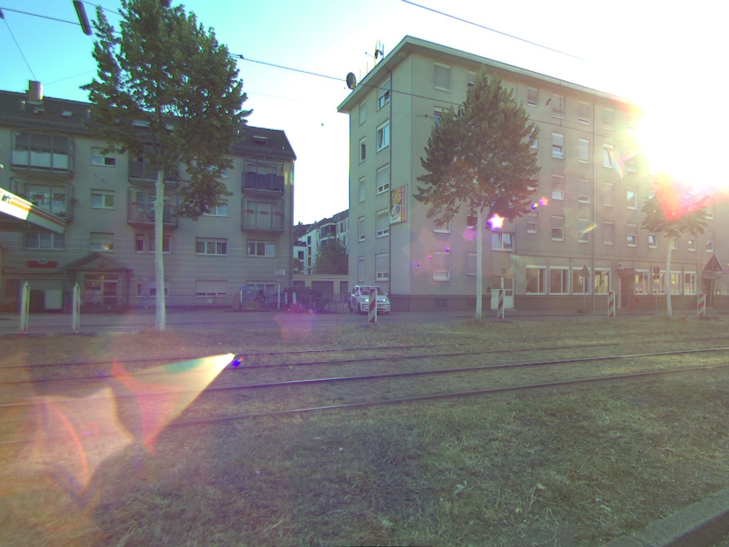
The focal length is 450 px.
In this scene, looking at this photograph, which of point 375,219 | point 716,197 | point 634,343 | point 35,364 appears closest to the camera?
point 35,364

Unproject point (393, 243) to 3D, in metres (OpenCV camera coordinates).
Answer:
(1.80, -1.73, 26.82)

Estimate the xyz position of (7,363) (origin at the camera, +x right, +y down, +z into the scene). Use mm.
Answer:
(-5902, 1437, 7710)

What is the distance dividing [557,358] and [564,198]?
24803mm

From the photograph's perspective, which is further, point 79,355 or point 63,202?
point 63,202

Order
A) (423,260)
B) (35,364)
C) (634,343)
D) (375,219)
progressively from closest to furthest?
(35,364) → (634,343) → (423,260) → (375,219)

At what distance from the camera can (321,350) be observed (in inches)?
375

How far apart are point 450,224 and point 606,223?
1385cm

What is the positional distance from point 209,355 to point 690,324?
1666cm

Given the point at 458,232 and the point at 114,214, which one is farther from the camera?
the point at 114,214

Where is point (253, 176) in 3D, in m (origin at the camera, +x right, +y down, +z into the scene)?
(-8.61, -7.22, 35.39)

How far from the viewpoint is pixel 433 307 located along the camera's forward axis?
84.4ft

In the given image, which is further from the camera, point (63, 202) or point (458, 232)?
point (63, 202)

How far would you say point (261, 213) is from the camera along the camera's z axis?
36.9 metres

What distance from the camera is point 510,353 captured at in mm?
9239

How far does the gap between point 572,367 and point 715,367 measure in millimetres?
2653

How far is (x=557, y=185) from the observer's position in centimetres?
3012

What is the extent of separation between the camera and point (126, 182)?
109ft

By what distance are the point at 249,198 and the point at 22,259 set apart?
15437mm

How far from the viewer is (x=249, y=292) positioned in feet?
91.8

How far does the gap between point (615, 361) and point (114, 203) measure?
112ft

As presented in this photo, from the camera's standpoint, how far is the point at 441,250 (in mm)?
26237

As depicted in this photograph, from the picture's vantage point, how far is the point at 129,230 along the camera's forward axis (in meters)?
33.3
